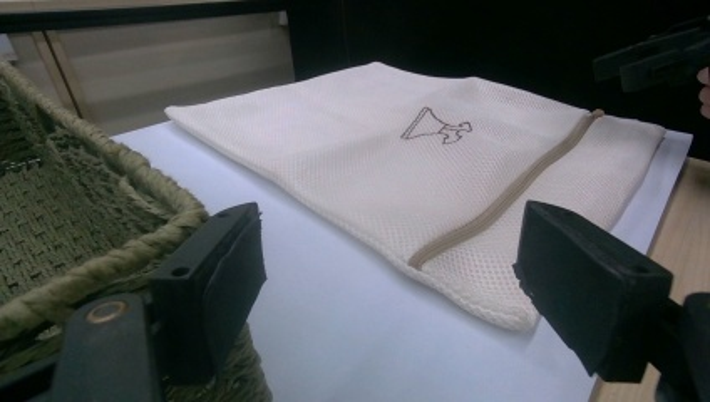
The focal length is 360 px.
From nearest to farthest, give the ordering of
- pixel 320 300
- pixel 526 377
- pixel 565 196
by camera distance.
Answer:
pixel 526 377
pixel 320 300
pixel 565 196

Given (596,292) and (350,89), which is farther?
(350,89)

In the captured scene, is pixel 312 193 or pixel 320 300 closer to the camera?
pixel 320 300

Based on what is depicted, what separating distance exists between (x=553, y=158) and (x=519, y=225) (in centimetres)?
13.1

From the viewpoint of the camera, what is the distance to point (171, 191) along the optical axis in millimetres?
90

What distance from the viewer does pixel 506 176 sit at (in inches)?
13.05

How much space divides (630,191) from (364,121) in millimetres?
280

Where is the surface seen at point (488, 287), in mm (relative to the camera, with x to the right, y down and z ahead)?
(82, 53, 224)

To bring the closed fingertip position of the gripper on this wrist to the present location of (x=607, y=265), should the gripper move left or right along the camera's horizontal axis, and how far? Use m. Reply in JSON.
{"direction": "right", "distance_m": 0.037}

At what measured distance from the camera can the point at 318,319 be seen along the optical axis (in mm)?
205

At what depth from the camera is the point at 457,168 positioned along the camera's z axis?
1.128ft

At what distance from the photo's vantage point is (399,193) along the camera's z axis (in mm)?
308

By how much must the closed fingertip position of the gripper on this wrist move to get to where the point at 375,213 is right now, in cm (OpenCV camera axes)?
(0.6, 0.2, 16.7)

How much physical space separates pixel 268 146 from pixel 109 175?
10.36 inches

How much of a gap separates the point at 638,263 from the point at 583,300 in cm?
1.2

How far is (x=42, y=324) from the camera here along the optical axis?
59 mm

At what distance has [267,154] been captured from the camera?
371 millimetres

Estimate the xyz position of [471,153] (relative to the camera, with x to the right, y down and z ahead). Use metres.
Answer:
(0.117, -0.049, 0.367)

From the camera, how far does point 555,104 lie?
470 millimetres

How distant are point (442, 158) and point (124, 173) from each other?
0.972 feet

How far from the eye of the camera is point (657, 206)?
0.977 ft

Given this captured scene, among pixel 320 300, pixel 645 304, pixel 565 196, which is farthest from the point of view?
pixel 565 196

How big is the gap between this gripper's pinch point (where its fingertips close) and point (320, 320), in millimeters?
112

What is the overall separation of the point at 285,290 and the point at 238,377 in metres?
0.102

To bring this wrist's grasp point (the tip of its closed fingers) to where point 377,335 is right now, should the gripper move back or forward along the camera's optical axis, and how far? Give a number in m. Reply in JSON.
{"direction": "forward", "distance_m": 0.083}

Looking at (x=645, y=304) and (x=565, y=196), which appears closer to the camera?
(x=645, y=304)

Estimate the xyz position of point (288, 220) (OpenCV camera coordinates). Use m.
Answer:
(-0.052, 0.015, 0.282)
